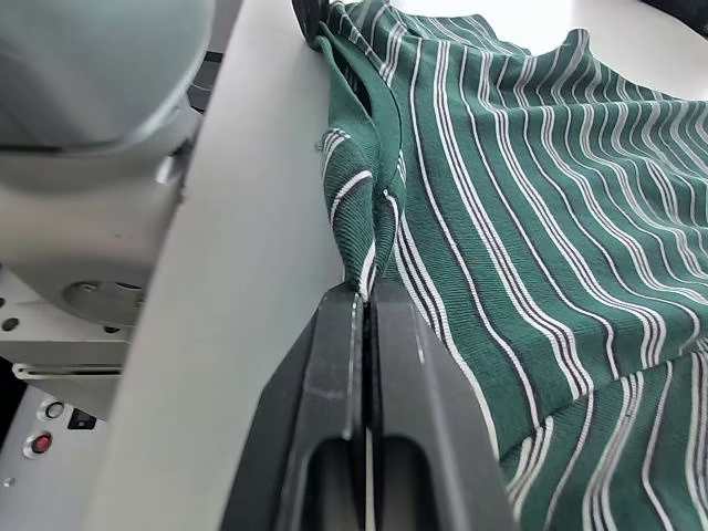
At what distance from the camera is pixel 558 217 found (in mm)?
180

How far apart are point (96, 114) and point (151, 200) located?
0.231ft

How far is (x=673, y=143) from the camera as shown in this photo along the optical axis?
0.255 m

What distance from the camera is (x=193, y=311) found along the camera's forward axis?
14.0cm

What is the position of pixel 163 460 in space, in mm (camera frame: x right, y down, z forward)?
(-67, 62, 115)

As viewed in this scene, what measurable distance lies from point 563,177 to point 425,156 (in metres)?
0.094

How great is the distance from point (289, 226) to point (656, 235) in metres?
0.204

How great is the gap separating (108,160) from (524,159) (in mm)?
219

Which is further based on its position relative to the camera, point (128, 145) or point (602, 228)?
point (602, 228)

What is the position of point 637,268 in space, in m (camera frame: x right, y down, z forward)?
(0.140, -0.006, 0.169)

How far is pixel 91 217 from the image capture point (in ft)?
0.541

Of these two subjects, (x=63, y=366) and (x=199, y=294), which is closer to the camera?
(x=199, y=294)

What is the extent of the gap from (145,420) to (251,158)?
135 millimetres

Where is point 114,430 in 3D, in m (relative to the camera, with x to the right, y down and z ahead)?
(-0.085, 0.053, 0.117)

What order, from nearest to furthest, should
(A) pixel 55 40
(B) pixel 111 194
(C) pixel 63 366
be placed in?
(A) pixel 55 40, (B) pixel 111 194, (C) pixel 63 366

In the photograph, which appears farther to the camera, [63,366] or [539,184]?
[63,366]

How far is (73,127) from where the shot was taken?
10.0 cm

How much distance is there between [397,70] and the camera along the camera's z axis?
20.6 cm

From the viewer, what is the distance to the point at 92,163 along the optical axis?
0.151 meters

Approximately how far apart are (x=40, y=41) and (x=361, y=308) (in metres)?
0.103

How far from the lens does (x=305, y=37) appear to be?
231 mm

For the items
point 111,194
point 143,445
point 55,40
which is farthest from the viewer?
point 111,194

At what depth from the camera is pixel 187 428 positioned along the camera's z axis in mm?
121
